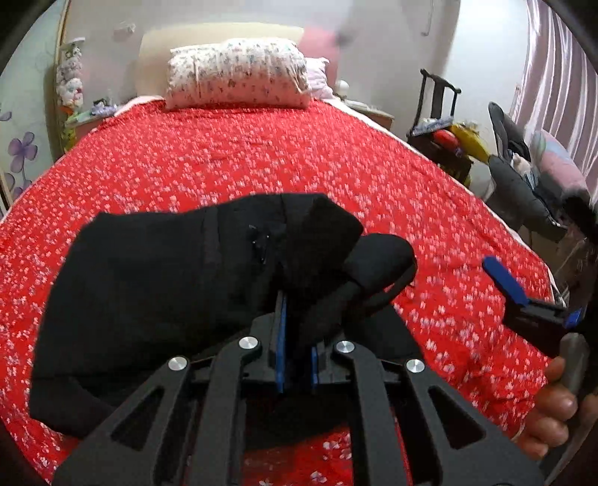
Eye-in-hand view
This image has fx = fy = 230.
For this image, determine the depth of the surface at <384, 136>. (in millimetres)
=> 821 millimeters
Which is at a greater distance from the camera, the surface at <166, 95> or the surface at <138, 301>?
=> The surface at <166, 95>
From the camera, how far is the surface at <383, 106>, in millimetres?
=> 1692 millimeters
Estimate the distance that separates the surface at <166, 95> and the surface at <247, 88>. (in millimetres)
=> 384 millimeters
Estimate the camera's range to the surface at <391, 70>. (in millimetres)
=> 1466 millimeters
Give an estimate of the distance between the surface at <299, 65> and the surface at <384, 136>. (in millimetres)
=> 517 millimeters
How far from the camera would you say the surface at <299, 65> is, in millimetres?
=> 825 millimeters
Estimate how far from the lens the surface at <247, 88> is. (in millimetres)
=> 818 millimeters
